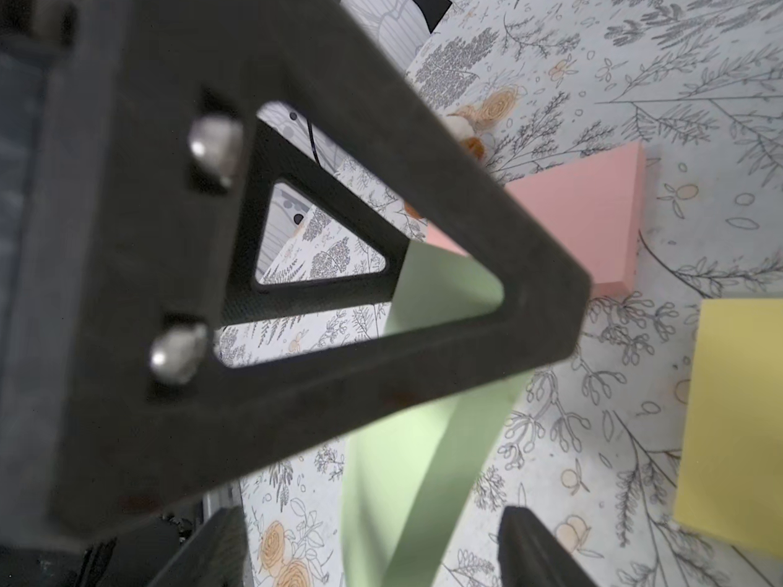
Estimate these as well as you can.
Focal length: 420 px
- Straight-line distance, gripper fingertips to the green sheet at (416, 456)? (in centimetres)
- 2.7 centimetres
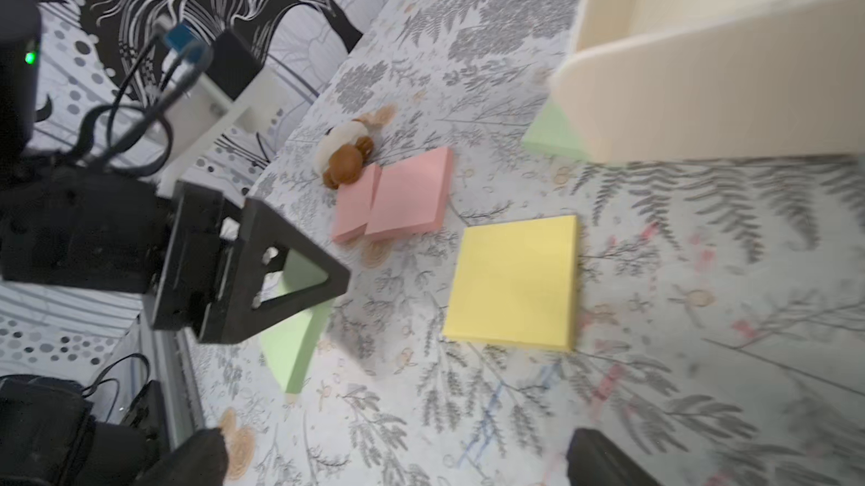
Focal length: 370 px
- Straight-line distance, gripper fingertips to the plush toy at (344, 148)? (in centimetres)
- 34.4 centimetres
